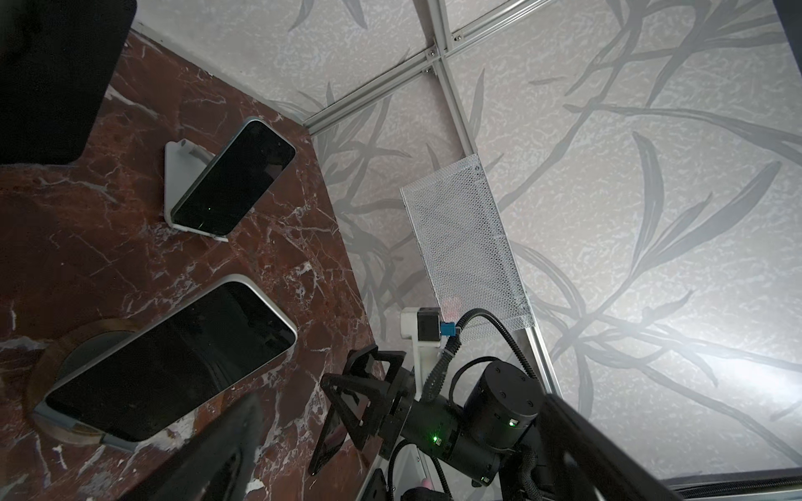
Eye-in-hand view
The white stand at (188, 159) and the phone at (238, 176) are ten centimetres apart.
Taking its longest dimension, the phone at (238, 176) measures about fifteen centimetres.
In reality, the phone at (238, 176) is seven centimetres wide.
